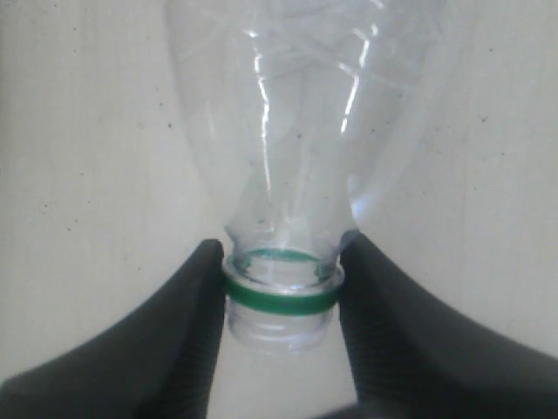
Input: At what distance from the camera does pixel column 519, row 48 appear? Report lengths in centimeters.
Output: around 13.3 cm
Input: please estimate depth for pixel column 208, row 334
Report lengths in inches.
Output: around 4.0 in
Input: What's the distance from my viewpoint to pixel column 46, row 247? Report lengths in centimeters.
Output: around 21.7 cm
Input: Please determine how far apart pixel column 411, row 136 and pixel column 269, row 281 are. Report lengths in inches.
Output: around 2.9 in
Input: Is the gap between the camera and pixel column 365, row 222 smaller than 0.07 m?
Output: no
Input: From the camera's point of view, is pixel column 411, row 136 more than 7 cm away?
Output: yes
